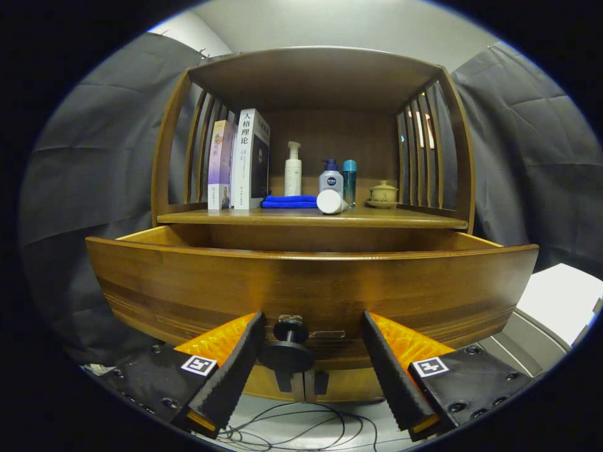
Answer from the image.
[request] Is it the case that the surface at 394,292 is closer to the camera than the cabinet @ 315,125?
A: No B: Yes
[reply] B
[request] which of the surface at 173,313 and the surface at 389,330 does the camera see from farther away
A: the surface at 173,313 B: the surface at 389,330
[reply] A
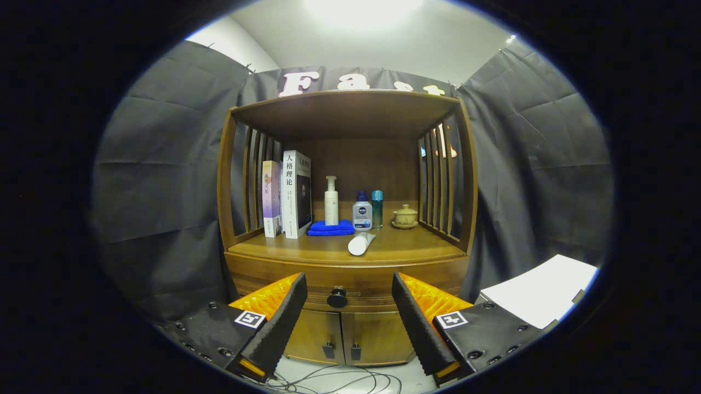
[request] Is it the case that the countertop @ 307,248 is closer to the camera than the folded blue cloth @ 329,228?
A: No B: Yes
[reply] B
[request] which of the drawer @ 350,282 and the blue-capped bottle @ 362,210 does the camera see from farther away
A: the drawer B: the blue-capped bottle
[reply] B
